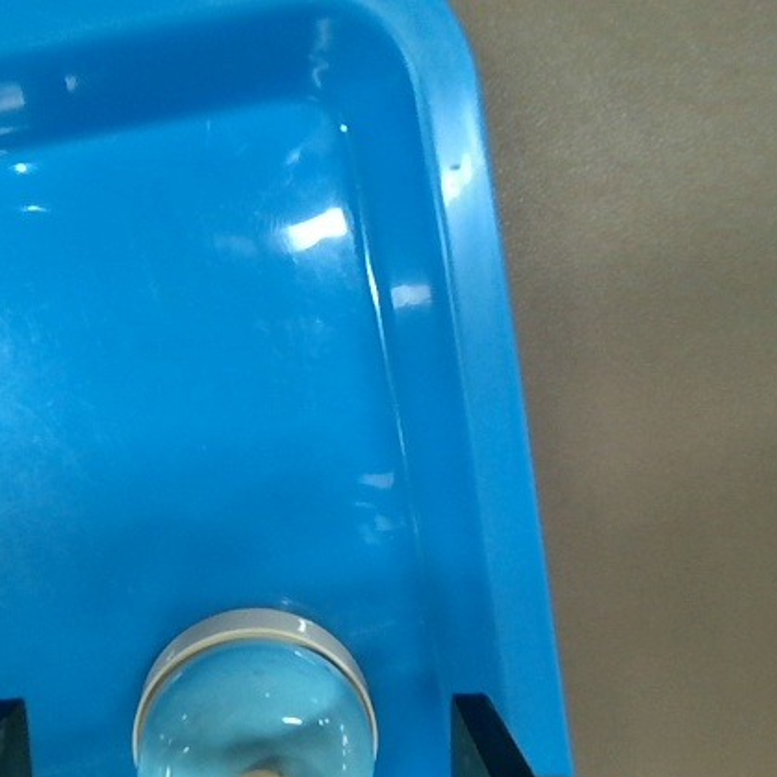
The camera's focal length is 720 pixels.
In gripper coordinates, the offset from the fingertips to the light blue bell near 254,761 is 0.1 inches to the right, 0.5 inches down and 0.1 inches back.
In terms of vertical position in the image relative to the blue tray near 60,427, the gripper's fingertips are further down.
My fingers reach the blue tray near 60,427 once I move 1.9 inches to the left, 2.4 inches up and 1.2 inches forward.
